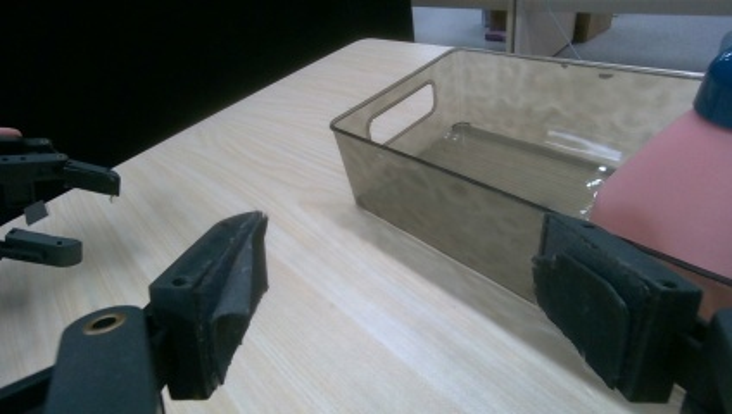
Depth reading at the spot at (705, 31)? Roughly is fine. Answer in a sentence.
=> From the lens, the spot at (705, 31) is about 1816 millimeters away.
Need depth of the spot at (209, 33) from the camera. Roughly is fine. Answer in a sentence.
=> In camera coordinates, the spot at (209, 33) has a depth of 1015 millimeters.
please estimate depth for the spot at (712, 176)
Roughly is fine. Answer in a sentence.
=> Along the camera's viewing axis, the spot at (712, 176) is 128 millimeters out.
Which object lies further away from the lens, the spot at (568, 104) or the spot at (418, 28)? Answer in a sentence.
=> Of the spot at (568, 104) and the spot at (418, 28), the more distant from the viewpoint is the spot at (418, 28).
